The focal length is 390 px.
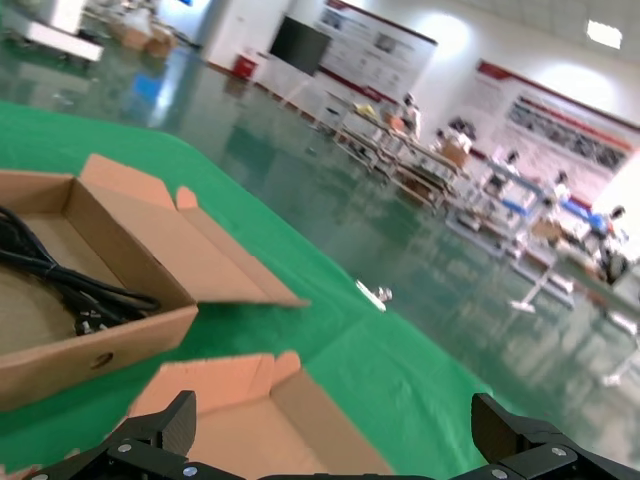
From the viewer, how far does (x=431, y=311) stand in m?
2.610

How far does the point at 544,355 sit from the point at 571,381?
22.9 cm

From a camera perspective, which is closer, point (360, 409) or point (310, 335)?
point (360, 409)

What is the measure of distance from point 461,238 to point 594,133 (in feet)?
5.836

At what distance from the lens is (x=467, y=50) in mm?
4821

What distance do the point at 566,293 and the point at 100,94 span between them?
196.61 inches

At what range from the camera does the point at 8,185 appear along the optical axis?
0.413 m

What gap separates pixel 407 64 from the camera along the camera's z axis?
17.044 ft

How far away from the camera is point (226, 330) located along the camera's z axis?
0.438 m

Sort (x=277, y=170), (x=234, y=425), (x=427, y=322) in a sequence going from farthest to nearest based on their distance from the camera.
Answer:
(x=277, y=170) → (x=427, y=322) → (x=234, y=425)

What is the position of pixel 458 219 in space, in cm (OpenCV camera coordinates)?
(168.0, -27.3, 481.6)

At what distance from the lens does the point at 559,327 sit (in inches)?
133.16

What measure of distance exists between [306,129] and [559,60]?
10.620 ft

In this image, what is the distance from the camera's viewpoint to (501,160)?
4604mm

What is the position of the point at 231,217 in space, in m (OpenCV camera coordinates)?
(-0.159, -0.042, 0.690)

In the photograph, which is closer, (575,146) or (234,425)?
(234,425)

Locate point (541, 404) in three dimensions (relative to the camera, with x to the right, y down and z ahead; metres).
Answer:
(1.219, 0.905, 2.152)

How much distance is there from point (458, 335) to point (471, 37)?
401.7 centimetres

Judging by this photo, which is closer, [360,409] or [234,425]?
[234,425]

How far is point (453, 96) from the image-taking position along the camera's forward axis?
4.889 meters

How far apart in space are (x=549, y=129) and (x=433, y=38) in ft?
6.178

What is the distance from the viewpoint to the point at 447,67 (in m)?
4.932

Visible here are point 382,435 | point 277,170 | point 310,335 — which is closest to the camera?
point 382,435
